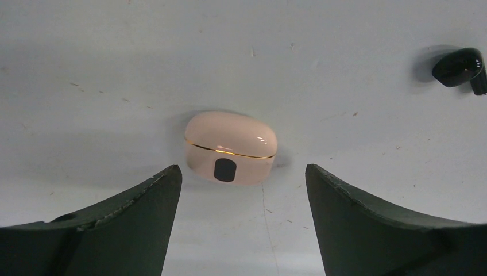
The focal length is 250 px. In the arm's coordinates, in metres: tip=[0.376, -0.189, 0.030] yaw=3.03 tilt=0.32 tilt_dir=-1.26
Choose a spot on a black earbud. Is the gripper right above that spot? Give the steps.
Black earbud: at (459, 68)
Where the gripper would land: (242, 169)
Offset right in the picture ≈ 0.099 m
Offset up in the picture ≈ 0.063 m
Picture right, in the arm's axes = (cos(yaw), sin(yaw)) = (cos(3.03), sin(3.03)) = (-0.994, 0.111)
Picture up, in the arm's axes = (-sin(yaw), cos(yaw)) = (-0.111, -0.994)
Move = offset right * picture right + offset up * picture up = 0.099 * (-0.994, 0.111) + 0.063 * (-0.111, -0.994) = (-0.105, -0.052) m
New position = tip + move = (0.376, -0.189) + (-0.105, -0.052) = (0.271, -0.241) m
Distance to move = sqrt((-0.105)^2 + (-0.052)^2) = 0.117 m
Lined up (within 0.02 m)? 0.117 >= 0.02, so no
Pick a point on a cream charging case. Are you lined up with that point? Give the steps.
Cream charging case: at (230, 146)
Where the gripper would land: (242, 169)
Offset right in the picture ≈ -0.006 m
Offset up in the picture ≈ 0.019 m
Picture right, in the arm's axes = (cos(yaw), sin(yaw)) = (cos(3.03), sin(3.03)) = (-0.994, 0.111)
Picture up, in the arm's axes = (-sin(yaw), cos(yaw)) = (-0.111, -0.994)
Move = offset right * picture right + offset up * picture up = -0.006 * (-0.994, 0.111) + 0.019 * (-0.111, -0.994) = (0.004, -0.020) m
New position = tip + move = (0.376, -0.189) + (0.004, -0.020) = (0.380, -0.209) m
Distance to move = sqrt(0.004^2 + (-0.020)^2) = 0.02040 m
Lined up (within 0.02 m)? 0.02040 >= 0.02, so no
